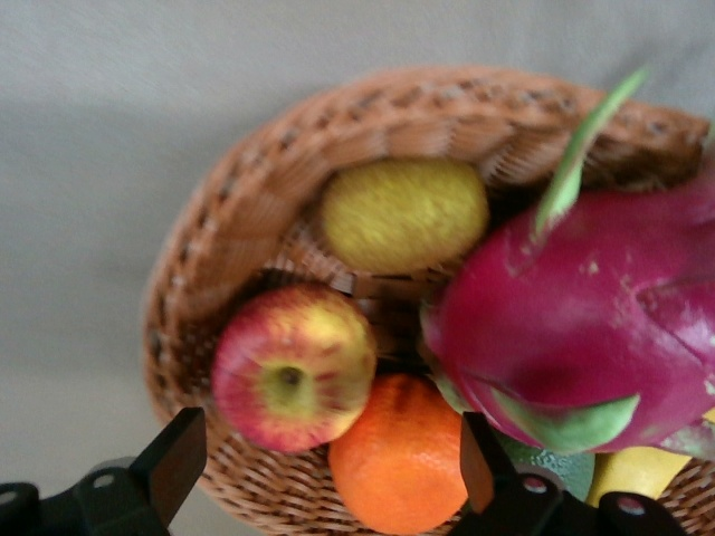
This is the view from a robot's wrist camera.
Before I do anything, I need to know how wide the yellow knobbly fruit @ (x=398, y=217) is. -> Width-wise, the yellow knobbly fruit @ (x=398, y=217) comes in at 0.042 m.
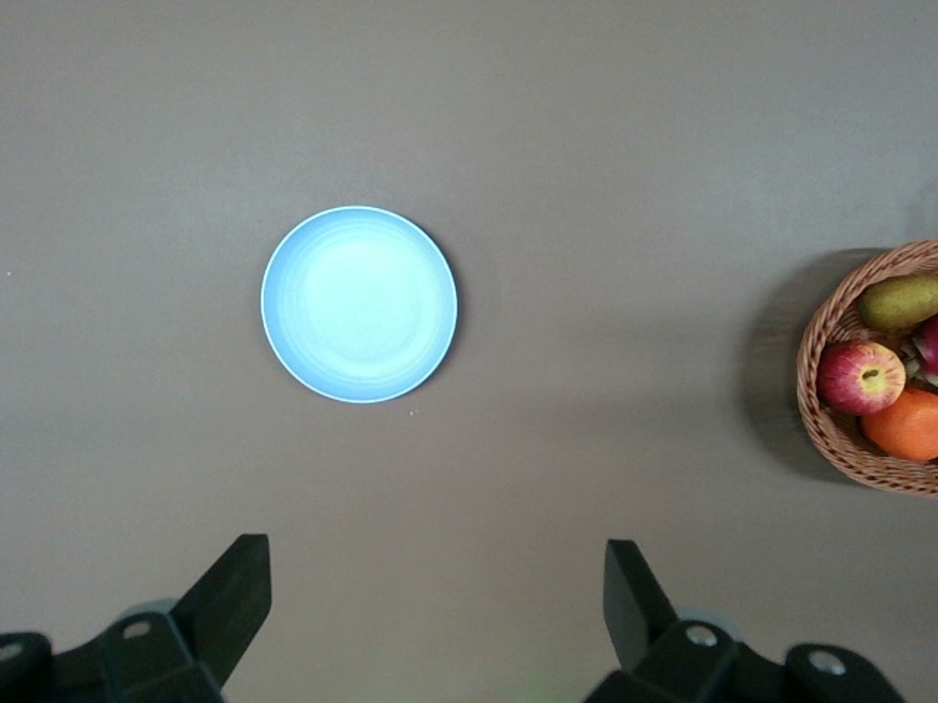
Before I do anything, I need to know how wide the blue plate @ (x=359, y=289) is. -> Width-wise, the blue plate @ (x=359, y=289) comes in at 0.197 m.
